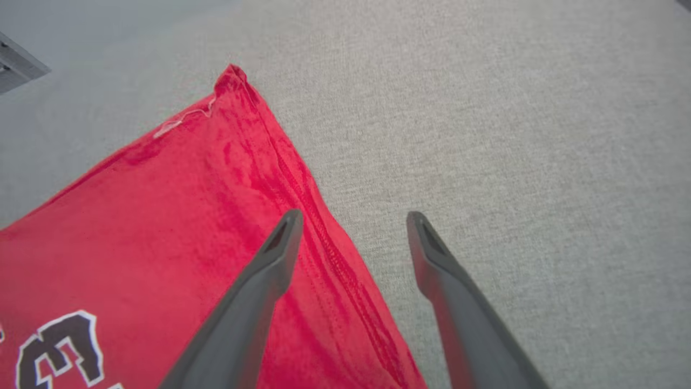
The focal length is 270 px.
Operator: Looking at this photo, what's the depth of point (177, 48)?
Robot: around 0.289 metres
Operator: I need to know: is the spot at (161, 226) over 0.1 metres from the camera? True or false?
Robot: true
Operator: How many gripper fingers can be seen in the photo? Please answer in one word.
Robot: Two
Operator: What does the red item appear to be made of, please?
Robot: Fabric
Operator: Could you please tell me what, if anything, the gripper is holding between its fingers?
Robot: Nothing; it's open and empty
